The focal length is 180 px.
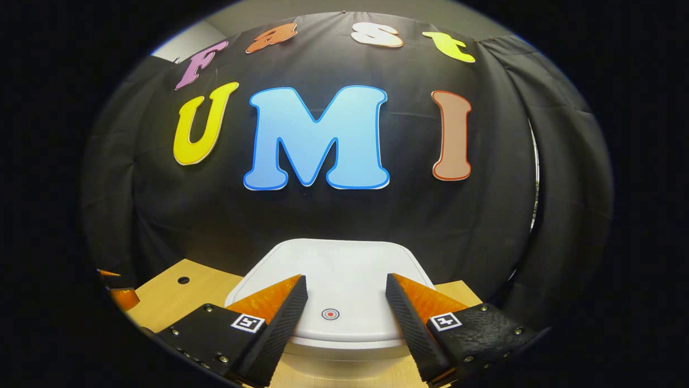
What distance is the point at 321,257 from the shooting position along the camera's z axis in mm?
219

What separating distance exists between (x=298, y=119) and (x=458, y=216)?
1.766 ft

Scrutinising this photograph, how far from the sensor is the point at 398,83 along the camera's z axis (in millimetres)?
388

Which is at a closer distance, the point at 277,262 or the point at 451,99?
the point at 277,262

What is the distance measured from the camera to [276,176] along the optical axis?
1.311ft

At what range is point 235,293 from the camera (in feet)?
0.400

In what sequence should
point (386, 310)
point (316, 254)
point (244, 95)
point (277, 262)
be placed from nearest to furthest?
point (386, 310)
point (277, 262)
point (316, 254)
point (244, 95)

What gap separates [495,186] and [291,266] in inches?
24.38

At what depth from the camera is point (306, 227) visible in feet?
1.419

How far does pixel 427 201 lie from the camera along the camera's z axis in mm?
445

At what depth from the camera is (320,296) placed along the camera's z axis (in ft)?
0.444

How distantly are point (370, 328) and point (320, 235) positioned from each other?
0.355 m

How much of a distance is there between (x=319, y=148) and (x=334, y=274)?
0.311 m

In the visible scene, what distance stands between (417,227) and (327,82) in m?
0.509

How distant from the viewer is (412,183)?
1.419 ft

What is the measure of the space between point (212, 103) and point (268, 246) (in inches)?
21.26

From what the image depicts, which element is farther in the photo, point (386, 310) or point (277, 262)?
point (277, 262)

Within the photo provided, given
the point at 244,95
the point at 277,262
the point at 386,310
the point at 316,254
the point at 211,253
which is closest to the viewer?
the point at 386,310

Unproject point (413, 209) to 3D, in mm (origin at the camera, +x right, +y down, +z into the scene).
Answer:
(182, 46, 446)

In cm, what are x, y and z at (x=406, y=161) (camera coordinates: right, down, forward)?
(15.4, -9.3, 41.9)

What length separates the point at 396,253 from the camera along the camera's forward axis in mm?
230

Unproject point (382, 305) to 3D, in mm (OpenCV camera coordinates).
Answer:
(32, 108, 121)

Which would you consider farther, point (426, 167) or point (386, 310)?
point (426, 167)
